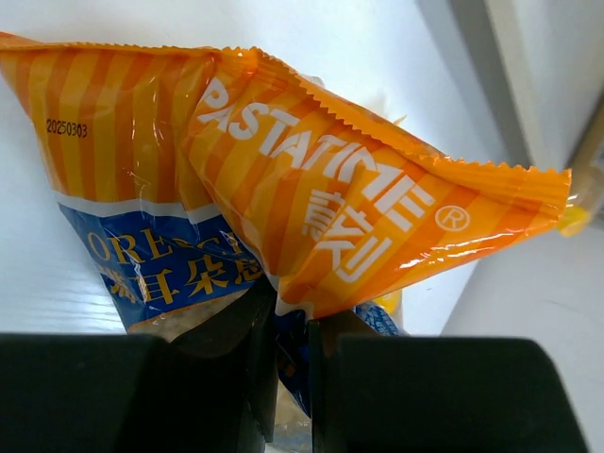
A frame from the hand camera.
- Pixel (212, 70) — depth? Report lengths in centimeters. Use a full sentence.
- Pixel (212, 70) sits 10.6 centimeters from the camera.
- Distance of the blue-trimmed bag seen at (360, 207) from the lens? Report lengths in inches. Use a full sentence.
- Relative to the camera, the blue-trimmed bag seen at (360, 207) sits at a depth of 3.4 inches.
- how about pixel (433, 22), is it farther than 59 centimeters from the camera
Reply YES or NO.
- NO.
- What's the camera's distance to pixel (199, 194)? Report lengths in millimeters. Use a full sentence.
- Pixel (199, 194) sits 116 millimeters from the camera.
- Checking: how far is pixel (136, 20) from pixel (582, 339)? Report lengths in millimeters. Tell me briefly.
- Straight-line distance, pixel (136, 20) to pixel (582, 339): 557 millimeters.
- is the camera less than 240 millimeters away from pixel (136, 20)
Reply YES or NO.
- YES.
